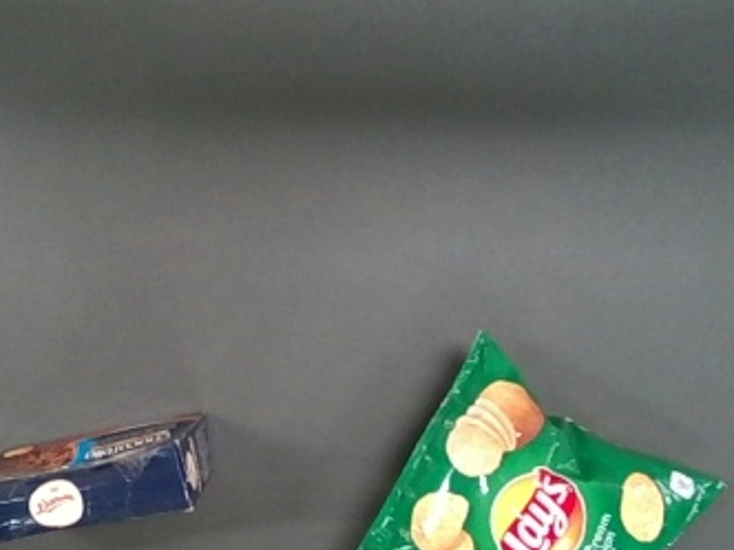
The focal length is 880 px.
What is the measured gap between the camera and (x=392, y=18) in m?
0.60

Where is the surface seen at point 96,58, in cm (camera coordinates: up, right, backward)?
(14.2, -17.7, -57.2)

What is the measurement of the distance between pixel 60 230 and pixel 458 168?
269 mm

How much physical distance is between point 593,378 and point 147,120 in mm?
350

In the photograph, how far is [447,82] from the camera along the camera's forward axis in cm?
60.5

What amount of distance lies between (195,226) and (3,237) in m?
0.13

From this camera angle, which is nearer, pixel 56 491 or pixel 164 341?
pixel 56 491

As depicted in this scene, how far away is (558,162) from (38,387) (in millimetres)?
381

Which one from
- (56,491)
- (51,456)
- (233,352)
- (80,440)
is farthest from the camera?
(233,352)

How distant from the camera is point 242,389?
0.59 m

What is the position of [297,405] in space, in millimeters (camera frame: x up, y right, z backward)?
(-89, -47, -594)

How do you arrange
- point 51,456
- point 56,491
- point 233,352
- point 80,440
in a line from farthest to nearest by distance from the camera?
point 233,352 > point 80,440 > point 51,456 > point 56,491

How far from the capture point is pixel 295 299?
1.946 feet

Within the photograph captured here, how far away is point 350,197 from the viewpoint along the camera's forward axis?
598 millimetres

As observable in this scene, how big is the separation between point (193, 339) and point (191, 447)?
0.10 m

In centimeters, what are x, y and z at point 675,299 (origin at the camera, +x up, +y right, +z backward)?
(-1.8, 20.7, -63.1)

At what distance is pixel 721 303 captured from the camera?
0.64 meters

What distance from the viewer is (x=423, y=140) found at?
60.4cm

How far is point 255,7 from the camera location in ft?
1.92

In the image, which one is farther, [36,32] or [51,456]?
[36,32]

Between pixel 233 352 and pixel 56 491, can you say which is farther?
pixel 233 352

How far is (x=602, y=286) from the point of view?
62.3 centimetres

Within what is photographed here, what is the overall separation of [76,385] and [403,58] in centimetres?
30.8
